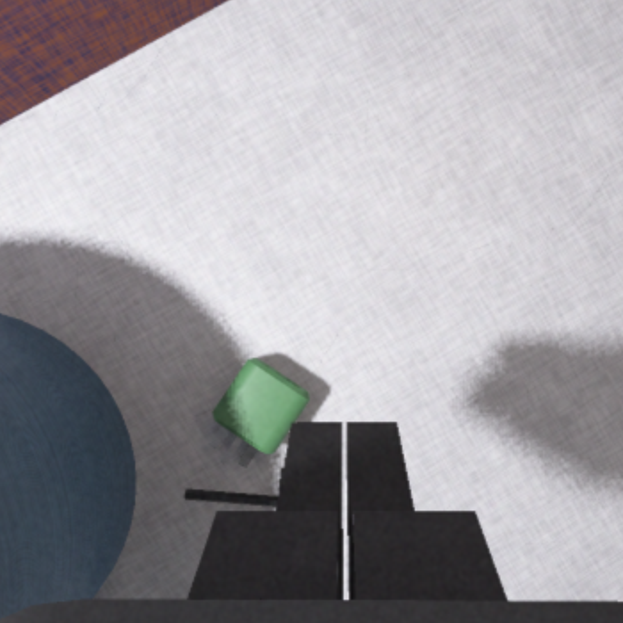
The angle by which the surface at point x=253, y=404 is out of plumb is 90°.
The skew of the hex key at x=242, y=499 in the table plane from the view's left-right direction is 6°.
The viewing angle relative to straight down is 5°.
